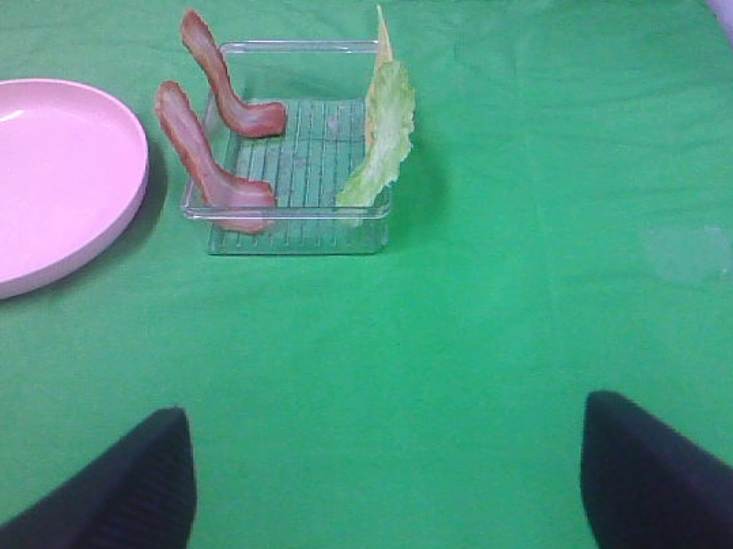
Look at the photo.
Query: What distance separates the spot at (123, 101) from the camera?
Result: about 567mm
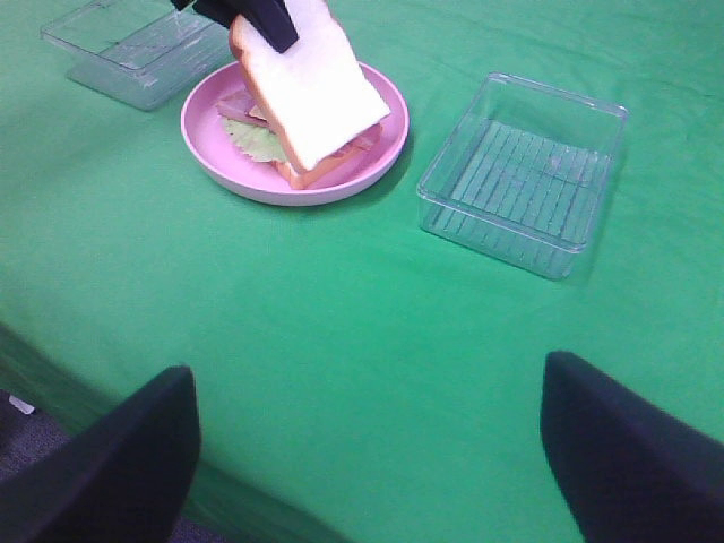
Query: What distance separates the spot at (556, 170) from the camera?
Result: about 520mm
